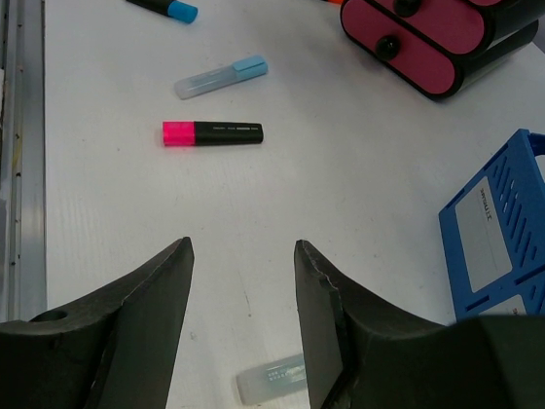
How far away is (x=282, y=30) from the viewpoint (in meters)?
0.531

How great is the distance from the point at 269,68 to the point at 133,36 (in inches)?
7.04

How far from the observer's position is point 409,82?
1.655ft

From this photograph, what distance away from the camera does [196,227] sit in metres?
0.348

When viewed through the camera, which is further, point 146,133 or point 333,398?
point 146,133

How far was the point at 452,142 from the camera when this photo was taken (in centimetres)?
45.7

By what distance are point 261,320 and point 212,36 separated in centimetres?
37.8

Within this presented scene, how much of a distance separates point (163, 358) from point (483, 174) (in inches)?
12.41

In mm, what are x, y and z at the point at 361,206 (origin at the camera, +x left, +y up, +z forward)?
(-89, -3, 388)

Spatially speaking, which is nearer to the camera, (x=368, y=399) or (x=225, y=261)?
(x=368, y=399)

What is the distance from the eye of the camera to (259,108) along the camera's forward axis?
0.442 m

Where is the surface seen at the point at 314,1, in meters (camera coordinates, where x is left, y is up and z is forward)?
(-0.064, 0.310, 0.583)

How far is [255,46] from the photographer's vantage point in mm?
504

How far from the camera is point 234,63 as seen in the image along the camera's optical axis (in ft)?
1.491

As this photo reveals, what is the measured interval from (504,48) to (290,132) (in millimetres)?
298

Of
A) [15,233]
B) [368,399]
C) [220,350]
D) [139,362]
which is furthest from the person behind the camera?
[15,233]

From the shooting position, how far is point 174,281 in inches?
4.73

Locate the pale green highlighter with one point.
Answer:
(272, 380)
